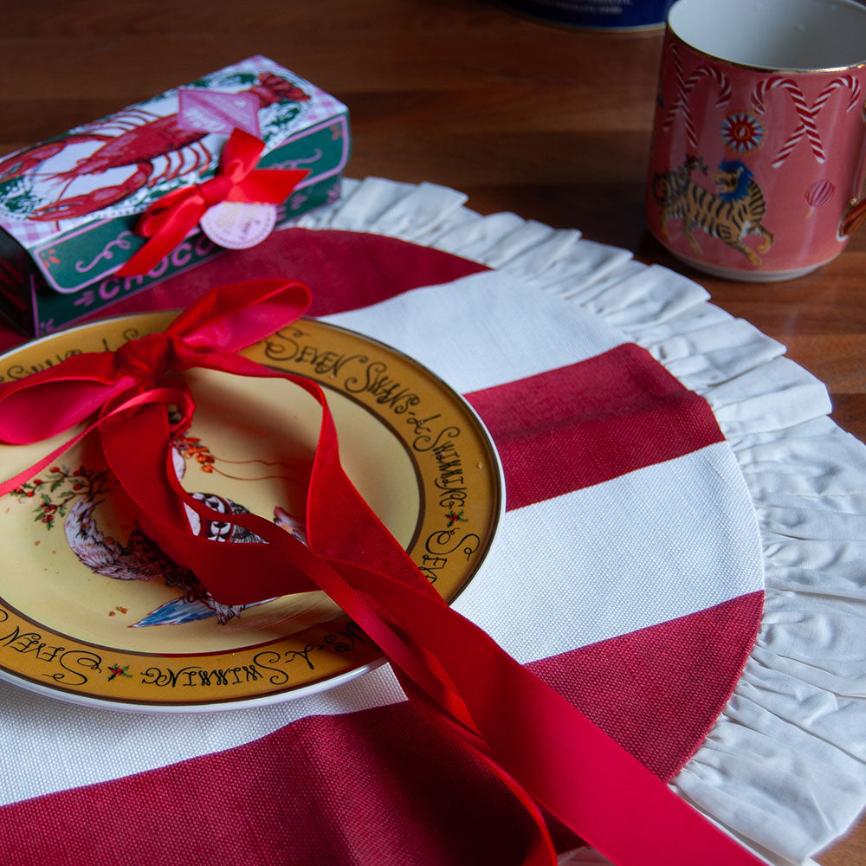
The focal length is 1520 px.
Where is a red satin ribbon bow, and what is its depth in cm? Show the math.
Position in the image: (206, 196)
Edge pixels: (116, 272), (306, 170)
Size in the image = sqrt((306 - 116)^2 + (272 - 170)^2) = 216 px
Actual size ≈ 7.8 cm
Depth = focal length * actual size / size in the image = 1520 * 7.8 / 216 = 54.9 cm
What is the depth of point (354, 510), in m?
0.44
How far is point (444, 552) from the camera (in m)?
0.44
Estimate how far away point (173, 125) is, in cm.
56.4
